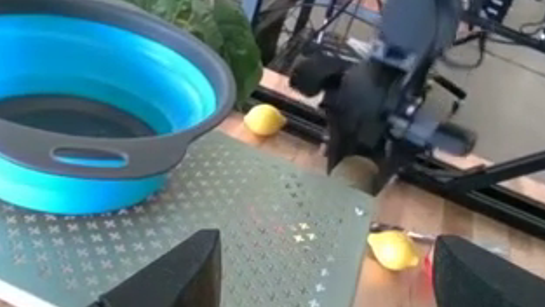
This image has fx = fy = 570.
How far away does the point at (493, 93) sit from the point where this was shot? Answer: 3.467 m
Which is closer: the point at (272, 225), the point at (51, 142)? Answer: The point at (51, 142)
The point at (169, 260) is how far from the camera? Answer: 0.091 m
